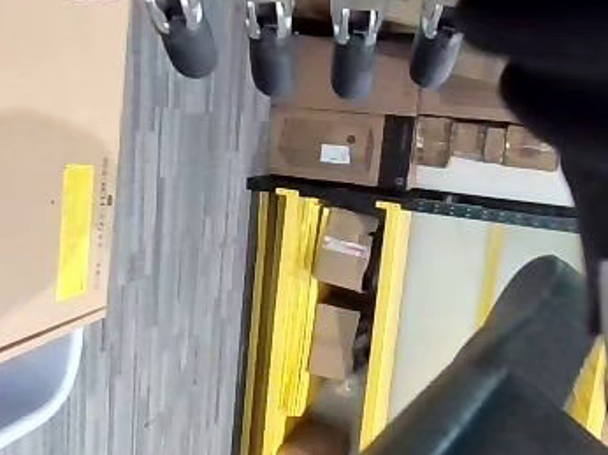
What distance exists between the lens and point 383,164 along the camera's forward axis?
1.958 metres

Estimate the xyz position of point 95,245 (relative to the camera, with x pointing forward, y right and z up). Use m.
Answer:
(0.545, -0.204, -0.017)

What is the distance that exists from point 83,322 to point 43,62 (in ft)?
0.837

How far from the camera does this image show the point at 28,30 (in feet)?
1.363

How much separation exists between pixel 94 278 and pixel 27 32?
0.787 ft

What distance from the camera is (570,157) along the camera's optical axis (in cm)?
6.6

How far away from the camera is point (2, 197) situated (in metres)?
0.423

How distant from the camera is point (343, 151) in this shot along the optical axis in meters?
1.997

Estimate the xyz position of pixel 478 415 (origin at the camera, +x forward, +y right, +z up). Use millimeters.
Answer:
(112, 36, -39)

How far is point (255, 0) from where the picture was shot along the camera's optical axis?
0.156m

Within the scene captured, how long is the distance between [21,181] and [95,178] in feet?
0.290

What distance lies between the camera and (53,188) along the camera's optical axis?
0.474 metres

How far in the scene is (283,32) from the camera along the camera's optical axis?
0.565ft

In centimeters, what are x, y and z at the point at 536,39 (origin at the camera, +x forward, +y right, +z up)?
(5.9, 2.5, 2.0)

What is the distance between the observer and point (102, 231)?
55.2 cm
